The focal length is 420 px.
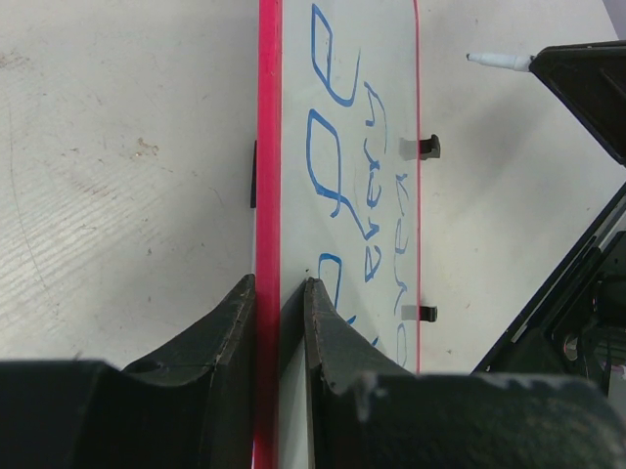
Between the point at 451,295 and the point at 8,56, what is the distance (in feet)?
1.339

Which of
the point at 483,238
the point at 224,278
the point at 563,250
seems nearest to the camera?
the point at 224,278

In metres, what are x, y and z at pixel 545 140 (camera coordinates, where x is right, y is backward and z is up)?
(0.267, -0.496, 0.109)

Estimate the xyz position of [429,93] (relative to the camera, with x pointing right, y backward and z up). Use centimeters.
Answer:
(11.4, -41.8, 13.8)

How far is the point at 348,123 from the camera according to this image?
0.638 ft

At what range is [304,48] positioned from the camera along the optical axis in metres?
0.148

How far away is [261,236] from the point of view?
0.126 metres

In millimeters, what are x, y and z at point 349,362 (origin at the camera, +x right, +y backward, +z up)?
(7, -77, -23)

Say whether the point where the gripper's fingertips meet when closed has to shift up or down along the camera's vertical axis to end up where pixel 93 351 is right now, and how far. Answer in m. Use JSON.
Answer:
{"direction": "down", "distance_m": 0.060}

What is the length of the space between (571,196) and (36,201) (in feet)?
1.798

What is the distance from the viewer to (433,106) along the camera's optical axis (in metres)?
0.420

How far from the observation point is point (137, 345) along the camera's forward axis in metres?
0.291

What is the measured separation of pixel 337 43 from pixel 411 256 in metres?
0.195

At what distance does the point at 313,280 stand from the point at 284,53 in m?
0.073

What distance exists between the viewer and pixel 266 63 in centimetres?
12.9

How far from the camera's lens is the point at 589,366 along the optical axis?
20.21 inches

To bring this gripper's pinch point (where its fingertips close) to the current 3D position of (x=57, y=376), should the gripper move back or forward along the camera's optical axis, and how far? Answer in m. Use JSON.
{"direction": "back", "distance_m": 0.116}

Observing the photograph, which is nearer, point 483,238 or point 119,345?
point 119,345

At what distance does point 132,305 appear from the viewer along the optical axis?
0.953 ft

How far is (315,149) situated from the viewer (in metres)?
0.156

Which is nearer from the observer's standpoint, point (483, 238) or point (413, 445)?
point (413, 445)

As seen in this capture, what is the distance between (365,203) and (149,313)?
17.8cm

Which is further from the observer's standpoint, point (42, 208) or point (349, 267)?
point (42, 208)

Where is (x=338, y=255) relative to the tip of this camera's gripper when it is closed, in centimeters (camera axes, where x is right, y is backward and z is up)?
(2.2, -3.0, 1.0)

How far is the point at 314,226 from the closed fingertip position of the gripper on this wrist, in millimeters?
25

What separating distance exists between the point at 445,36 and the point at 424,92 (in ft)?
0.223

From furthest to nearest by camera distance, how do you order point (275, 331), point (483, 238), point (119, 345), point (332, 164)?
point (483, 238) → point (119, 345) → point (332, 164) → point (275, 331)
